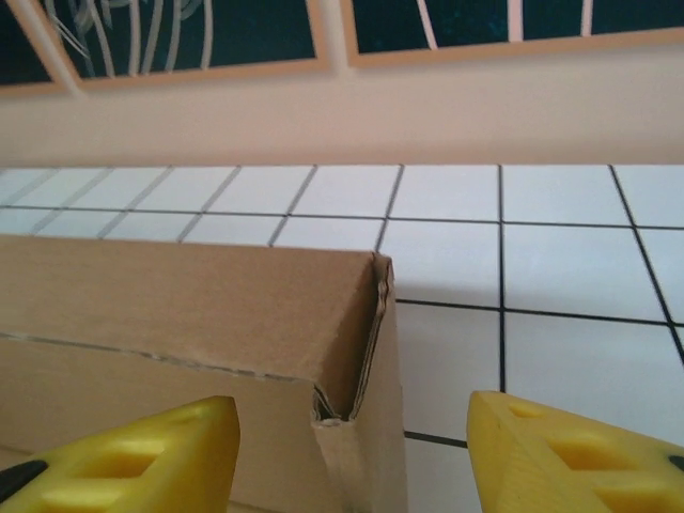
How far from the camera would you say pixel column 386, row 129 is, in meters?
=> 0.451 m
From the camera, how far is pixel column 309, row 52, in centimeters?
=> 42.0 cm
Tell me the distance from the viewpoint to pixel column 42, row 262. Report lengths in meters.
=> 0.122 m
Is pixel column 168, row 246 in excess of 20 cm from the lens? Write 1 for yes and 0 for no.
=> 0
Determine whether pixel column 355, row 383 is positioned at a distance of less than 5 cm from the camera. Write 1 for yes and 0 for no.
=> 0
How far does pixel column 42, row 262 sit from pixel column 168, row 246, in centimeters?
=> 3.8 cm
